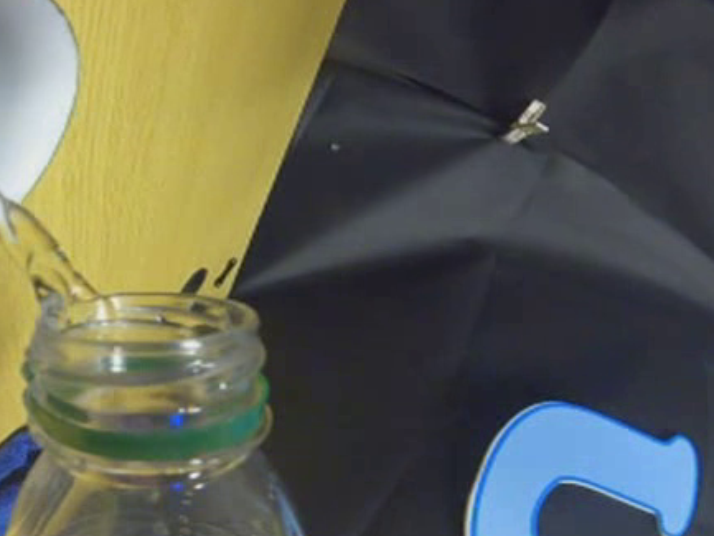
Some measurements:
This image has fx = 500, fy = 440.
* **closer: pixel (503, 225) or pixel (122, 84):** Pixel (122, 84)
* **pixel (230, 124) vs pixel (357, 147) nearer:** Pixel (230, 124)
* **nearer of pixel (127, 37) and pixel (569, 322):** Pixel (127, 37)
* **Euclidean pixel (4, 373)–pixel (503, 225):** 0.663 m
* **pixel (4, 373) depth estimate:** 0.213 m
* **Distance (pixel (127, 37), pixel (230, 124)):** 0.165 m
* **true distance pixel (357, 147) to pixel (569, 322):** 0.376 m
